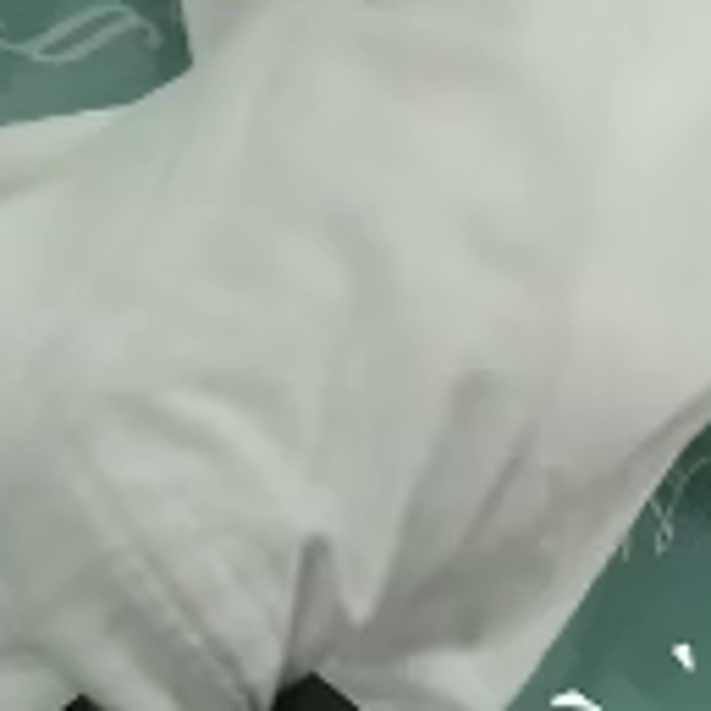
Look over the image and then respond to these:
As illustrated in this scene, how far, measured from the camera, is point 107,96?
0.23 meters

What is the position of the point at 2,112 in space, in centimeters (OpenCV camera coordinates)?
(-6.0, -4.1, 22.4)

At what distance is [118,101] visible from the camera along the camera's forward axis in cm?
23.7

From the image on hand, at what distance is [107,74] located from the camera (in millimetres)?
235

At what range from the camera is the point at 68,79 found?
9.09 inches

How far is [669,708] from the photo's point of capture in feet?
1.05

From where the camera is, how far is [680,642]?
0.32 metres

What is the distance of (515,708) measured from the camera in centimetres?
29.4

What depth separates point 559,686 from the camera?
0.985 ft

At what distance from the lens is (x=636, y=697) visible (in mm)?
314
